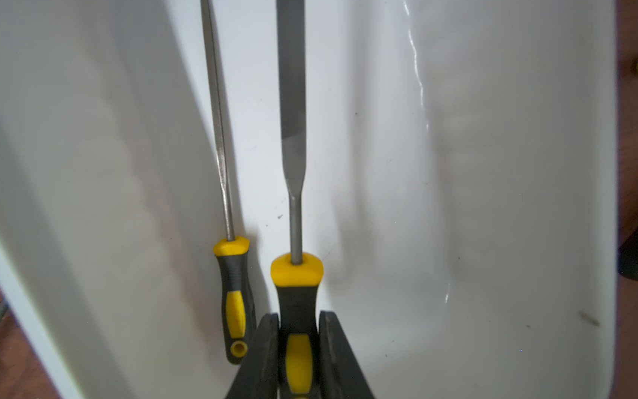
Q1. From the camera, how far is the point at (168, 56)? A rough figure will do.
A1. 10 centimetres.

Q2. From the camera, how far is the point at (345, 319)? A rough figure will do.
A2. 15 centimetres.

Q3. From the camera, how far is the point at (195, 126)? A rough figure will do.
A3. 11 centimetres.

